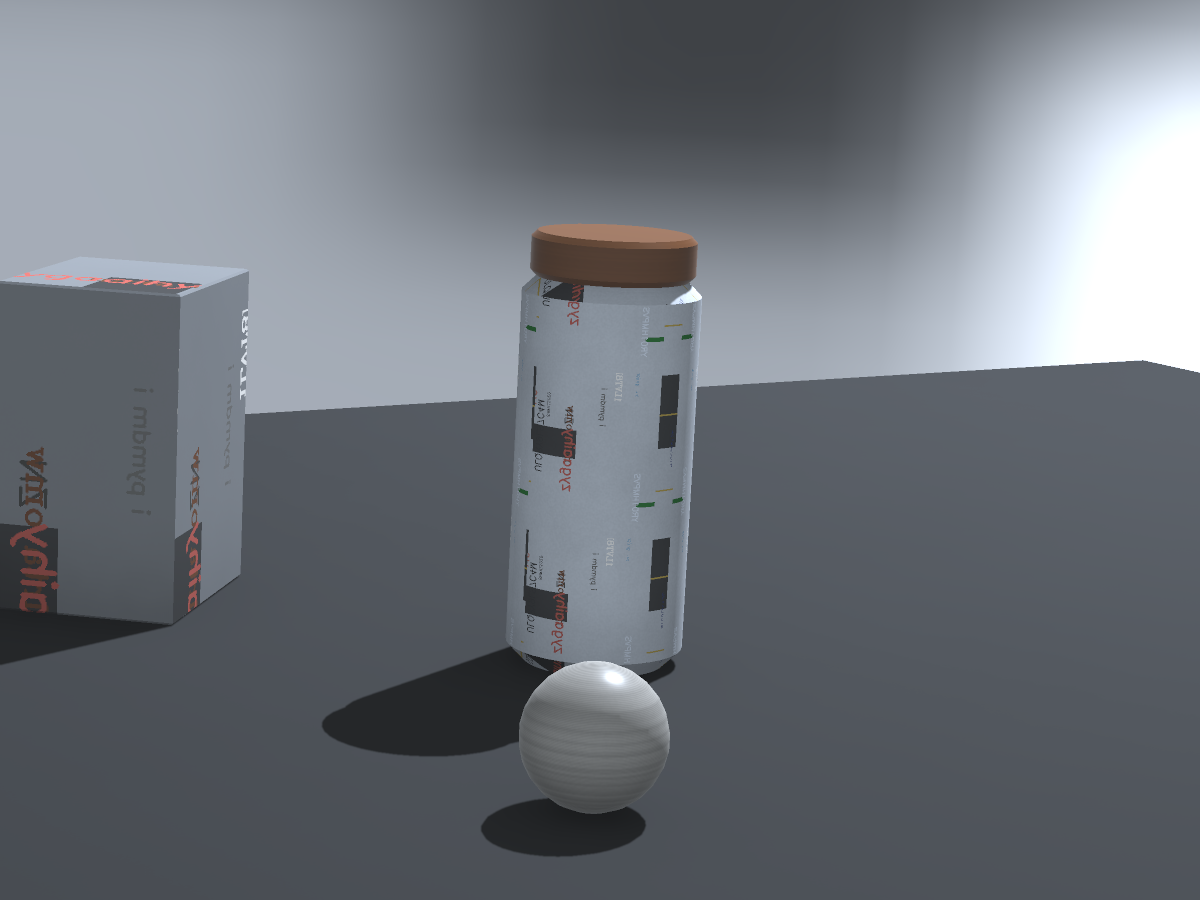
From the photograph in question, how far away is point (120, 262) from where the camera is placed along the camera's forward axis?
1.025m

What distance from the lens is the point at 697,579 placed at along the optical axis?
108.1 cm

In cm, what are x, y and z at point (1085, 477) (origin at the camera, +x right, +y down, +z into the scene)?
(23.1, 1.3, 133.1)

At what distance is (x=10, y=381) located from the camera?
965mm

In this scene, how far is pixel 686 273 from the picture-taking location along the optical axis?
918 mm

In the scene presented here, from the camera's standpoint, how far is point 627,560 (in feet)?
3.021

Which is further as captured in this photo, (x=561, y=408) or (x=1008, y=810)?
(x=561, y=408)

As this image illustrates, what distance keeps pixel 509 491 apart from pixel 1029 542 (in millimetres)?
228

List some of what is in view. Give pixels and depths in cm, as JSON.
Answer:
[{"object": "jar", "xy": [603, 446], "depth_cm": 91.2}, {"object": "box", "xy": [121, 437], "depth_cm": 96.2}]

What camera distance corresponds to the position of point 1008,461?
4.469 ft

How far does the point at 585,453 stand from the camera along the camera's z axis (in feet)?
2.996

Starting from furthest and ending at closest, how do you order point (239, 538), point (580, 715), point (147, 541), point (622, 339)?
point (239, 538) > point (147, 541) > point (622, 339) > point (580, 715)

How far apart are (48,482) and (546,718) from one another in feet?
0.889

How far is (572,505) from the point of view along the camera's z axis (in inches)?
36.12

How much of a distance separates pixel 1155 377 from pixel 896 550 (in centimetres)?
55.3

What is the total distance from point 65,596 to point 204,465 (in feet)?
0.220

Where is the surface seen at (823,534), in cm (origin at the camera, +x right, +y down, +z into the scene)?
(9.4, 3.6, 117.4)

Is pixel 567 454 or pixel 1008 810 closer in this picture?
pixel 1008 810
